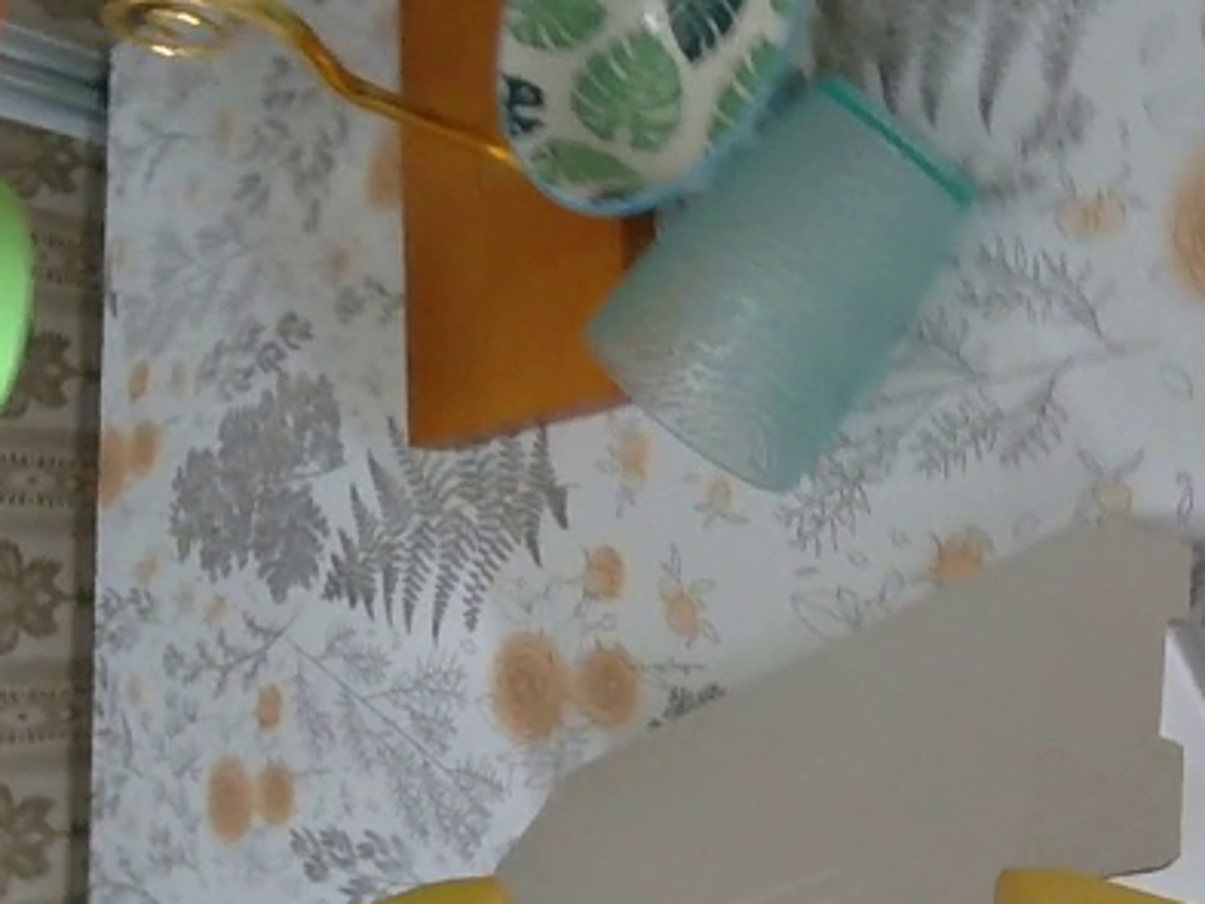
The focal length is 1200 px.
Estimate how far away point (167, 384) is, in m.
0.64
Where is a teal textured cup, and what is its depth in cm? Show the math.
Pixel: (752, 326)
Endpoints: (668, 427), (906, 130)
Size in the image = sqrt((906 - 668)^2 + (427 - 130)^2) = 381 px
Real size: about 9.8 cm
Distance = focal length * real size / size in the image = 1200 * 9.8 / 381 = 30.9 cm
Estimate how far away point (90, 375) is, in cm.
75.9
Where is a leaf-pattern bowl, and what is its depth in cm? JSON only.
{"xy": [657, 4], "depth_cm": 40.7}
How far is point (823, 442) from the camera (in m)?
0.34
